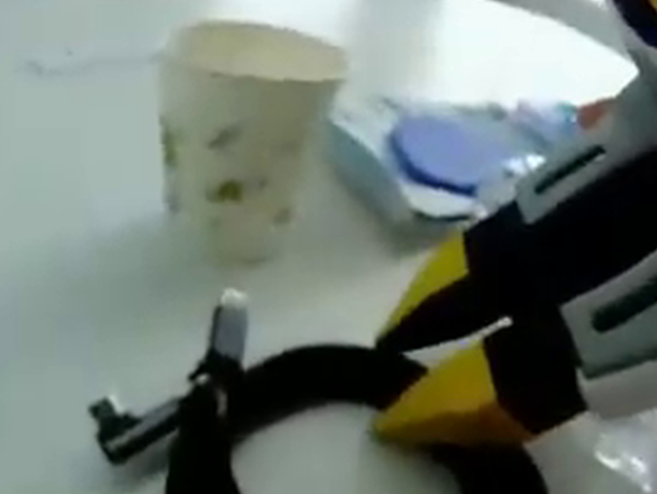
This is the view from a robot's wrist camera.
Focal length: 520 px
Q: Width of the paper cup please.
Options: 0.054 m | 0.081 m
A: 0.054 m
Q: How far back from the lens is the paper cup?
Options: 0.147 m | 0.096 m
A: 0.147 m
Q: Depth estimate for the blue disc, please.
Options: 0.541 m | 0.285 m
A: 0.285 m
